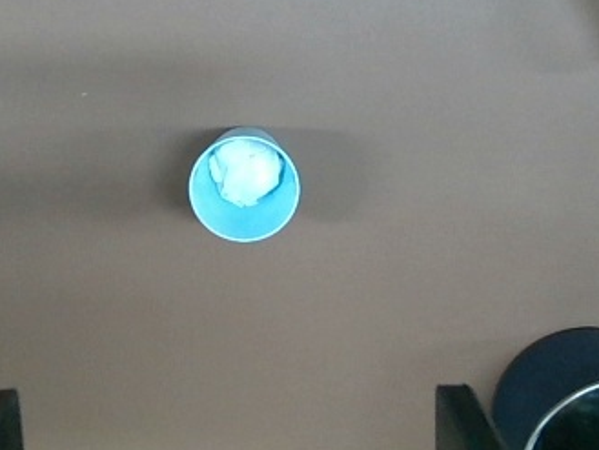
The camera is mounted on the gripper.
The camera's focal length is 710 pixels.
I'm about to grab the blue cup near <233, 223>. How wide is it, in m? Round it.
0.08 m
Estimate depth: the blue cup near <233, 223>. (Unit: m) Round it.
0.52 m
